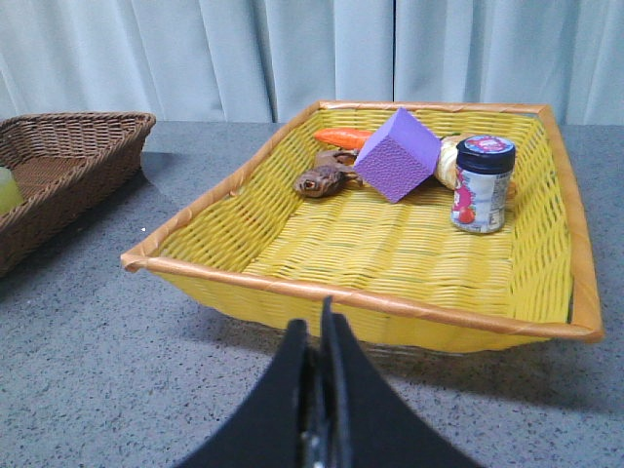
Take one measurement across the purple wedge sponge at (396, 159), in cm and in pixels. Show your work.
Actual size ≈ 8.2 cm
Edges: (372, 187), (426, 127)
Size in pixels = √((426 − 372)² + (187 − 127)²) = 81 px
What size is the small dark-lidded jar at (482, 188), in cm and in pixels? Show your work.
Actual size ≈ 8.8 cm
Edges: (479, 233), (487, 135)
Size in pixels = √((487 − 479)² + (233 − 135)²) = 98 px
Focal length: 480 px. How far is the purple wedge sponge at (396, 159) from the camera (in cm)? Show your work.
Depth = focal length × actual size ÷ size in pixels = 480 × 8.2 ÷ 81 = 48.6 cm
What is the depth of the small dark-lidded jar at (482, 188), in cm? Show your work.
Depth = focal length × actual size ÷ size in pixels = 480 × 8.8 ÷ 98 = 43.1 cm
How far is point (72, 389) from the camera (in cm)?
33.4
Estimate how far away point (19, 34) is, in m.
0.816
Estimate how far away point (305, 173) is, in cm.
51.0
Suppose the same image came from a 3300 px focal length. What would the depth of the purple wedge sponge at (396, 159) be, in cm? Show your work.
Depth = focal length × actual size ÷ size in pixels = 3300 × 8.2 ÷ 81 = 334.1 cm
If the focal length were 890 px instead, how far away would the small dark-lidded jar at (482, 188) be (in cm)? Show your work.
Depth = focal length × actual size ÷ size in pixels = 890 × 8.8 ÷ 98 = 79.9 cm
